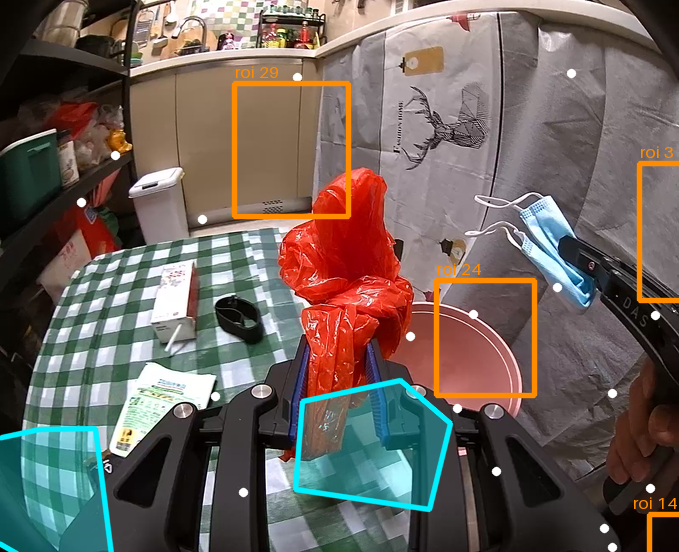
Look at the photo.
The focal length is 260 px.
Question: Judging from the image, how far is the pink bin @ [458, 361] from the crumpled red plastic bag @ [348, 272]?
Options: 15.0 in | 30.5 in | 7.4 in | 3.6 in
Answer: 15.0 in

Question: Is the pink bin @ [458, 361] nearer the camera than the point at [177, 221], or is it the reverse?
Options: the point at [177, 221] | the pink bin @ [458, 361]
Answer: the pink bin @ [458, 361]

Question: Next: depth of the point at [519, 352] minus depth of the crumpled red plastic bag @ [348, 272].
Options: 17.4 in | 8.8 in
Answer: 8.8 in

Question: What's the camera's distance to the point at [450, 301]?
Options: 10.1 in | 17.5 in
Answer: 17.5 in

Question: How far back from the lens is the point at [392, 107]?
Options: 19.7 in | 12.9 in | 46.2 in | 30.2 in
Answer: 19.7 in

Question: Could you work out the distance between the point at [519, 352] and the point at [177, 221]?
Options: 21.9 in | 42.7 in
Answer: 42.7 in

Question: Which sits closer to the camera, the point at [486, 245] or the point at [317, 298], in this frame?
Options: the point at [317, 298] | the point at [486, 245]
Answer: the point at [317, 298]

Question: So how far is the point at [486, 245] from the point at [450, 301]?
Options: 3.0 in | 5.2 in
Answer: 5.2 in

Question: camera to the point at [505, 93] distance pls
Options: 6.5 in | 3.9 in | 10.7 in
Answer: 10.7 in

